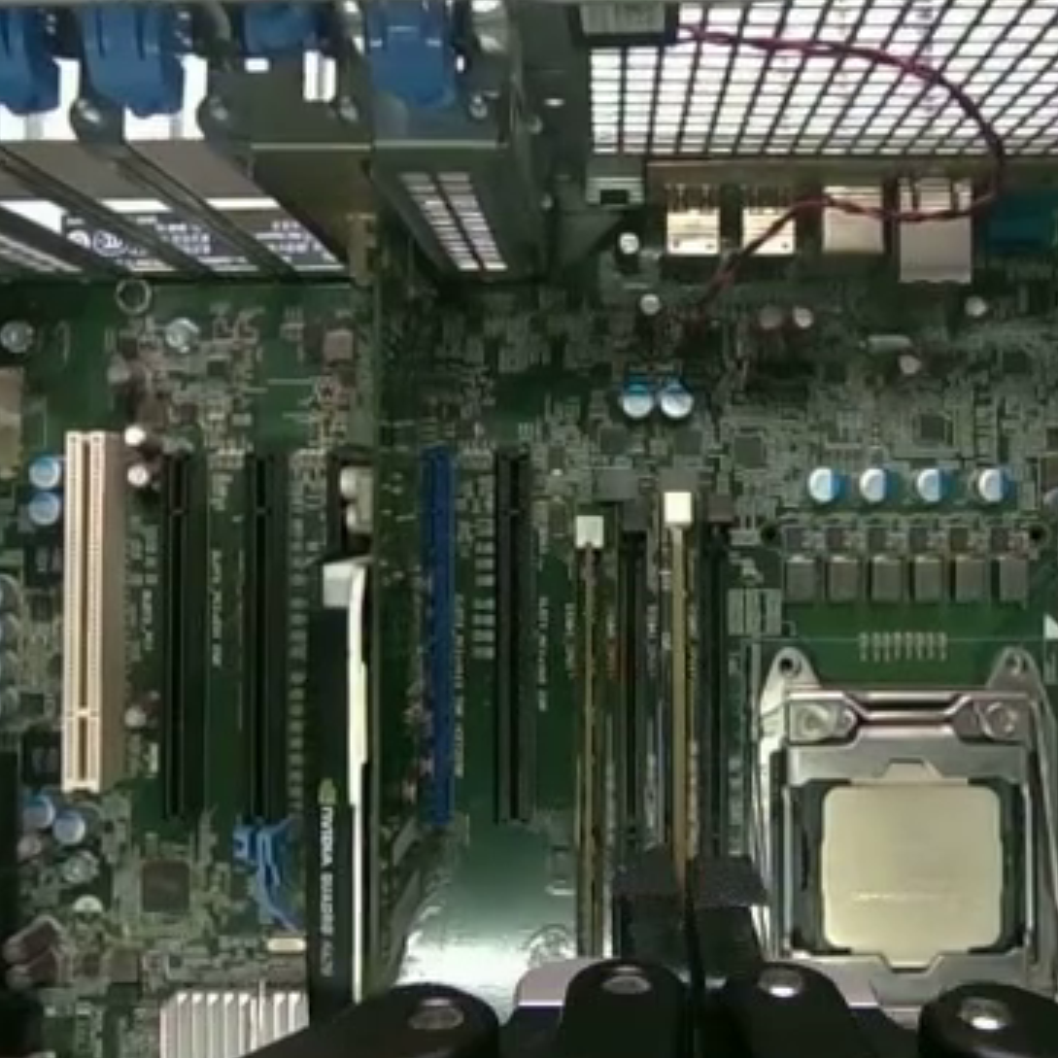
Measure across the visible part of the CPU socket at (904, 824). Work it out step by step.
Real span ≈ 7.1 cm
Endpoints: (757, 836), (1048, 813)
Span in the image = √((1048 − 757)² + (836 − 813)²) = 292 px
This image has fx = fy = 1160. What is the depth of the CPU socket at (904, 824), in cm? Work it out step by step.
Distance = focal length × real span / span in the image = 1160 × 7.1 / 292 = 28.2 cm
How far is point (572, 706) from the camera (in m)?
0.284
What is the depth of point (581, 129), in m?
0.236
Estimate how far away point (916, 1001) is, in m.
0.275
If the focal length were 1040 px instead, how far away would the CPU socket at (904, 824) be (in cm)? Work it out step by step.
Distance = focal length × real span / span in the image = 1040 × 7.1 / 292 = 25.3 cm
